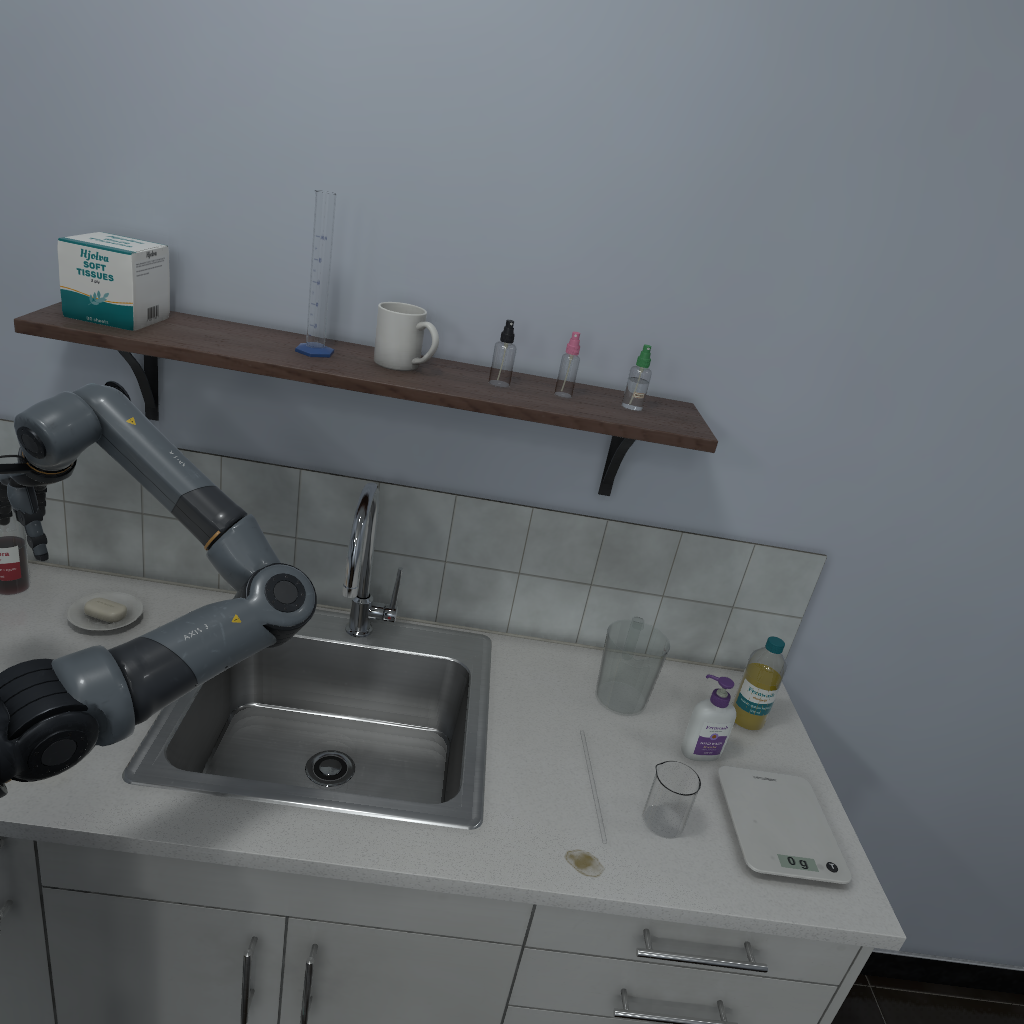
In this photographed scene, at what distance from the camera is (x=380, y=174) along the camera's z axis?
127.7cm

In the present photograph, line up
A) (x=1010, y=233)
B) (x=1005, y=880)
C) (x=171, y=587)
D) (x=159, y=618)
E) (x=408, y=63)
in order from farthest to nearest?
1. (x=1005, y=880)
2. (x=171, y=587)
3. (x=159, y=618)
4. (x=1010, y=233)
5. (x=408, y=63)

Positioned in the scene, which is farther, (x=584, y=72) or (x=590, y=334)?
(x=590, y=334)

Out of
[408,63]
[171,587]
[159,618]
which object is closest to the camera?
[408,63]

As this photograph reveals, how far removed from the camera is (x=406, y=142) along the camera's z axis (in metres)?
1.257

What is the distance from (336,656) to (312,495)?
0.319 meters

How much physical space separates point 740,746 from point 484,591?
574mm

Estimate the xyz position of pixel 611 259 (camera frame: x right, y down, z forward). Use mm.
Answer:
(169, -429, 1333)

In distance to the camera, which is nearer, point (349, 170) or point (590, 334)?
point (349, 170)

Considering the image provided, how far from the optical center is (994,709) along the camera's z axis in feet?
5.721

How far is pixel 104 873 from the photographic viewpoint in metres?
1.152

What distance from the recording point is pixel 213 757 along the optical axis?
1.436 metres

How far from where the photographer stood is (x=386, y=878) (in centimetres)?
109.6

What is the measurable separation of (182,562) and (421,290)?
738 millimetres

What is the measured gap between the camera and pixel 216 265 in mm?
1341

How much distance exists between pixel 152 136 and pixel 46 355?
0.441 m

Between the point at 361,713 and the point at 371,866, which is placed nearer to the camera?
the point at 371,866

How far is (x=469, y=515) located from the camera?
1.534 meters

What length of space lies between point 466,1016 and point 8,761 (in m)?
0.897

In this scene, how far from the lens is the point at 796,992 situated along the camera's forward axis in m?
1.262

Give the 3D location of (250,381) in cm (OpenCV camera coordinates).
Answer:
(-47.6, -23.8, 142.8)

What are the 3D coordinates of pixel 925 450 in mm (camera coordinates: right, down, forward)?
(780, -116, 1479)

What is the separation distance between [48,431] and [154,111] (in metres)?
0.620
